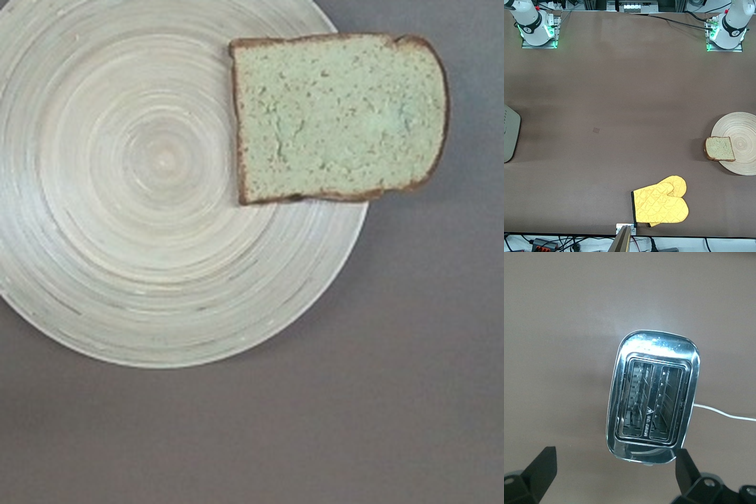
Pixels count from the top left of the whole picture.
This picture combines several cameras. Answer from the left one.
Query: will need to grip the bread near (340, 119), how wide is it
Round it.
Result: 14 cm
Query: Tell me how far into the scene the round wooden plate near (103, 199) sits, measured from the camera. Round it.
Result: 56 cm
Query: So how far is the bread near (340, 119) from the round wooden plate near (103, 199)? Round it.
Result: 18 cm
